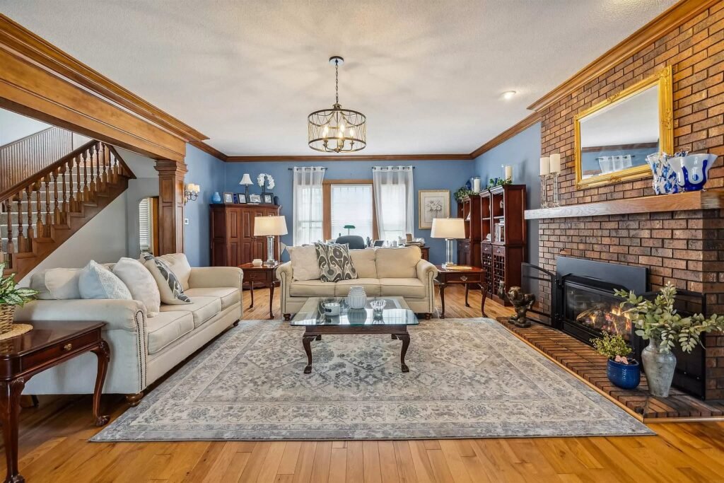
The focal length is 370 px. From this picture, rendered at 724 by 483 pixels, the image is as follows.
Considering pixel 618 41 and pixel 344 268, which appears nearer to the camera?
pixel 618 41

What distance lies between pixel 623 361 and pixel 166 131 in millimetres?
5631

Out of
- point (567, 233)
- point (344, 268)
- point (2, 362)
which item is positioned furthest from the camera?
point (344, 268)

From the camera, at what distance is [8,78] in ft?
8.98

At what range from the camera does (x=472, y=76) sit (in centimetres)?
362

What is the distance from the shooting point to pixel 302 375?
283 cm

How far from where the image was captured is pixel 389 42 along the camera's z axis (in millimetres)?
2916

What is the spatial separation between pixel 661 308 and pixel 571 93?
254 cm

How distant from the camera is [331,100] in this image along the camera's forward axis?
14.0 feet

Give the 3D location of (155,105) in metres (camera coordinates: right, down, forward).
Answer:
(-2.44, -1.62, 4.37)

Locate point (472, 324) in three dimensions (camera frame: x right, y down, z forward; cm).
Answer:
(128, 95, 425)

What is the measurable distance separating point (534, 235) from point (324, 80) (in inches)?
133

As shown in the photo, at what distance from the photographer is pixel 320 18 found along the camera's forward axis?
2.59 m

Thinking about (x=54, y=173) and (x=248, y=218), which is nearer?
(x=54, y=173)

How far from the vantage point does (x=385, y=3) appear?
2.42 metres

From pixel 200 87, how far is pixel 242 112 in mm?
839

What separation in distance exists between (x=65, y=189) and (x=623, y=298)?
6.79 metres

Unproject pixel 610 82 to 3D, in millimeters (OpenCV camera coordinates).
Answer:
(2247, -1438, 3332)

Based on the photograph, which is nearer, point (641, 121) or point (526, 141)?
point (641, 121)

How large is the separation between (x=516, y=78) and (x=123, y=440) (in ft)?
14.1

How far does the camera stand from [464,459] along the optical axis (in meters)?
1.84

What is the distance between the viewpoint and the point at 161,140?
4.96 m

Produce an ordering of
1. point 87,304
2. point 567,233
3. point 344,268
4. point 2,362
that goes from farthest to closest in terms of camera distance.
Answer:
point 344,268 > point 567,233 > point 87,304 > point 2,362
